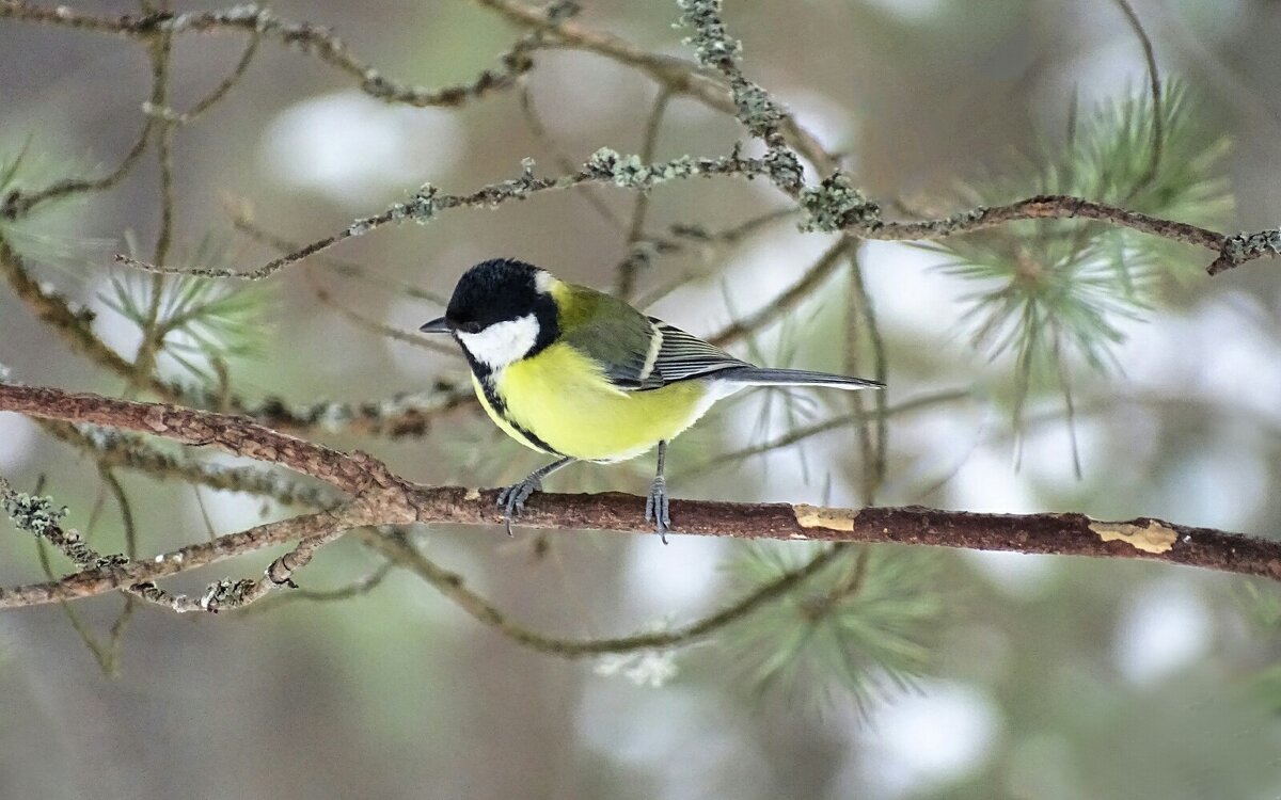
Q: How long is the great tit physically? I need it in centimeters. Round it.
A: 15 centimetres
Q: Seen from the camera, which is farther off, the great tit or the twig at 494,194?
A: The great tit
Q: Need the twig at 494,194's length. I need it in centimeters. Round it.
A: 16 centimetres
